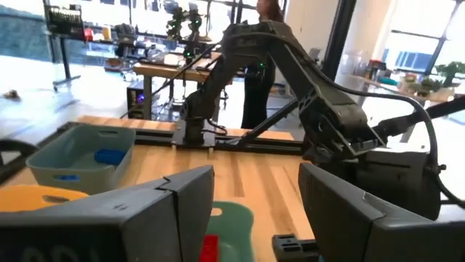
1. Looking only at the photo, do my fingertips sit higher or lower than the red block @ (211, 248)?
Higher.
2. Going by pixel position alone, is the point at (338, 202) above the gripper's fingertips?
No.
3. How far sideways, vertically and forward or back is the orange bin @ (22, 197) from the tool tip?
33.6 centimetres to the left, 15.8 centimetres down and 20.3 centimetres forward.
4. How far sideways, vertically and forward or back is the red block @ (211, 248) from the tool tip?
4.8 centimetres to the left, 23.6 centimetres down and 18.4 centimetres forward.
